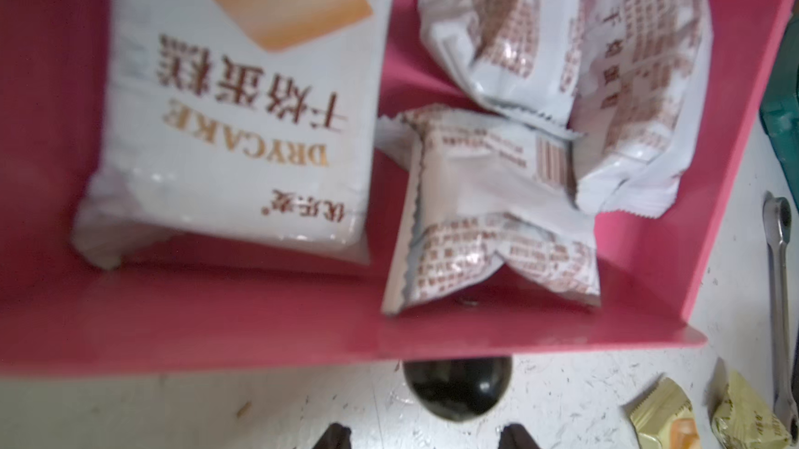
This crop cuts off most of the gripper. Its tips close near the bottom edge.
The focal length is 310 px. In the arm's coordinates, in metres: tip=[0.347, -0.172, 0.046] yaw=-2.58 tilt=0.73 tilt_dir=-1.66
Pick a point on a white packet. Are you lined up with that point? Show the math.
White packet: pixel (243, 78)
Going straight down, the gripper lands at: (388, 405)
Gap right in the image ≈ -0.051 m
Gap up in the image ≈ 0.077 m
Image right, in the arm's axes = (cos(yaw), sin(yaw)) = (cos(-2.58), sin(-2.58)) = (-0.846, -0.533)
Image up, in the arm's axes = (-sin(yaw), cos(yaw)) = (0.533, -0.846)
Move = gap right × image right + gap up × image up = -0.051 × (-0.846, -0.533) + 0.077 × (0.533, -0.846) = (0.084, -0.038) m
Target = tip + move = (0.347, -0.172) + (0.084, -0.038) = (0.431, -0.210) m
Distance to move = √(0.084² + (-0.038)²) = 0.092 m
Lined up (within 0.02 m)? 0.092 ≥ 0.02, so no
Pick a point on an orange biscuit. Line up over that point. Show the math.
Orange biscuit: pixel (283, 19)
Going straight down, the gripper lands at: (388, 405)
Gap right in the image ≈ -0.046 m
Gap up in the image ≈ 0.087 m
Image right, in the arm's axes = (cos(yaw), sin(yaw)) = (cos(-2.58), sin(-2.58)) = (-0.846, -0.533)
Image up, in the arm's axes = (-sin(yaw), cos(yaw)) = (0.533, -0.846)
Move = gap right × image right + gap up × image up = -0.046 × (-0.846, -0.533) + 0.087 × (0.533, -0.846) = (0.085, -0.049) m
Target = tip + move = (0.347, -0.172) + (0.085, -0.049) = (0.432, -0.221) m
Distance to move = √(0.085² + (-0.049)²) = 0.098 m
Lined up before moving (within 0.02 m)? 0.098 ≥ 0.02, so no
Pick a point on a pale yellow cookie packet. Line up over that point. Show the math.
Pale yellow cookie packet: pixel (751, 431)
Going straight down, the gripper lands at: (388, 405)
Gap right in the image ≈ 0.270 m
Gap up in the image ≈ -0.053 m
Image right, in the arm's axes = (cos(yaw), sin(yaw)) = (cos(-2.58), sin(-2.58)) = (-0.846, -0.533)
Image up, in the arm's axes = (-sin(yaw), cos(yaw)) = (0.533, -0.846)
Move = gap right × image right + gap up × image up = 0.270 × (-0.846, -0.533) + (-0.053) × (0.533, -0.846) = (-0.257, -0.099) m
Target = tip + move = (0.347, -0.172) + (-0.257, -0.099) = (0.090, -0.271) m
Distance to move = √((-0.257)² + (-0.099)²) = 0.275 m
Lined up before moving (within 0.02 m)? 0.275 ≥ 0.02, so no
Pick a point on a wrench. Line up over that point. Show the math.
Wrench: pixel (775, 210)
Going straight down, the gripper lands at: (388, 405)
Gap right in the image ≈ 0.403 m
Gap up in the image ≈ 0.119 m
Image right, in the arm's axes = (cos(yaw), sin(yaw)) = (cos(-2.58), sin(-2.58)) = (-0.846, -0.533)
Image up, in the arm's axes = (-sin(yaw), cos(yaw)) = (0.533, -0.846)
Move = gap right × image right + gap up × image up = 0.403 × (-0.846, -0.533) + 0.119 × (0.533, -0.846) = (-0.278, -0.315) m
Target = tip + move = (0.347, -0.172) + (-0.278, -0.315) = (0.069, -0.487) m
Distance to move = √((-0.278)² + (-0.315)²) = 0.420 m
Lined up before moving (within 0.02 m)? 0.420 ≥ 0.02, so no
